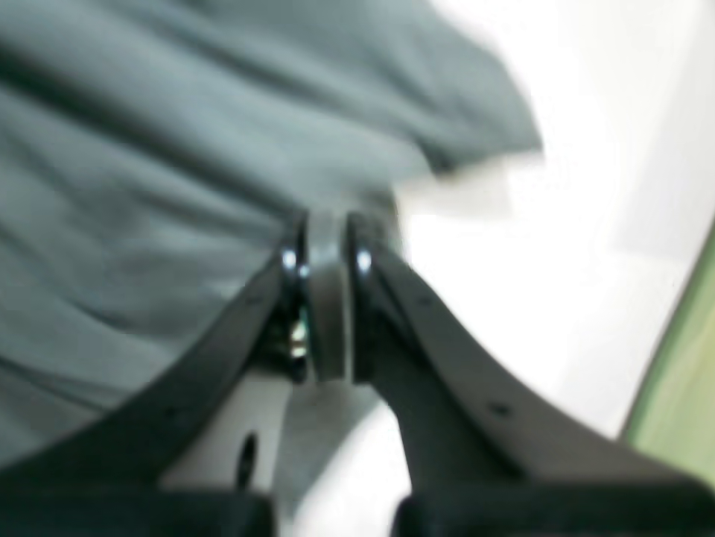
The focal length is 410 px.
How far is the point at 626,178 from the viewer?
33.3 centimetres

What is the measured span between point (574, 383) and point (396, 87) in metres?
0.259

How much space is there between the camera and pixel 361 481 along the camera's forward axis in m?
0.238

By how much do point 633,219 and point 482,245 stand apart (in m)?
0.161

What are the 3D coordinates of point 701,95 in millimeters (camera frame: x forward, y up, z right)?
(376, 156, 310)

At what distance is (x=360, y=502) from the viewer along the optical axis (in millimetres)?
239

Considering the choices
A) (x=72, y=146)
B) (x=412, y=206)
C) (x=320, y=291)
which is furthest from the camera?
(x=412, y=206)

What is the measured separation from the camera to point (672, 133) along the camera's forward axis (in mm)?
358

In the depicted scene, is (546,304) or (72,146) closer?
(72,146)

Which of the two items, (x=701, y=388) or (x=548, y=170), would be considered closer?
(x=548, y=170)

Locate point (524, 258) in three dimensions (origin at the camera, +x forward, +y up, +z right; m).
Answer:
(0.288, 0.007, 0.116)

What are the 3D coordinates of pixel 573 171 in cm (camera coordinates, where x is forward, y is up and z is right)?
(30.4, 7.1, 15.7)

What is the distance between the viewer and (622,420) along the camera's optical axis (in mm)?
355

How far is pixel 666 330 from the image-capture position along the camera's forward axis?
0.372 m

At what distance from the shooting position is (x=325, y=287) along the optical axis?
9.4 cm

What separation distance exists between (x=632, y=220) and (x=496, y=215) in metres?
0.148

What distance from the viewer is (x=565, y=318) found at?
0.312 meters

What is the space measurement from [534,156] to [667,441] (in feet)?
1.006

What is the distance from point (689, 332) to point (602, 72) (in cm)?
25.2

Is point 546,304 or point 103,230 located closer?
point 103,230

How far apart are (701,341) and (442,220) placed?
1.082 ft

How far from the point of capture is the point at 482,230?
0.884ft

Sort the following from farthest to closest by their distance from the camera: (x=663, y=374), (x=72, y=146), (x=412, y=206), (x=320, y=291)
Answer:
(x=663, y=374), (x=412, y=206), (x=72, y=146), (x=320, y=291)
